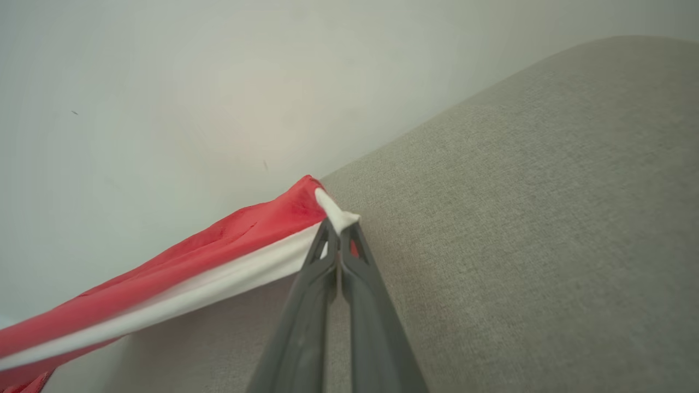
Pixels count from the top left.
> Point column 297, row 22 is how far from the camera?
Roughly 351 millimetres.
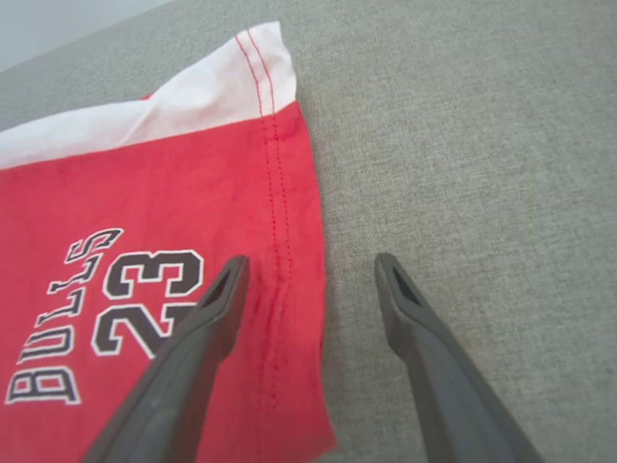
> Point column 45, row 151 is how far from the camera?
Roughly 191 millimetres.
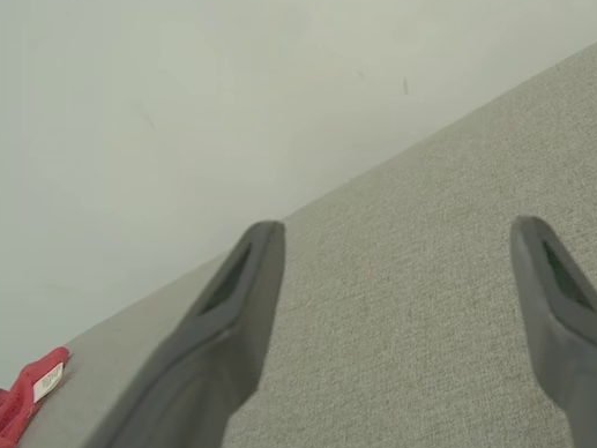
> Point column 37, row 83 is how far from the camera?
Roughly 700 millimetres.
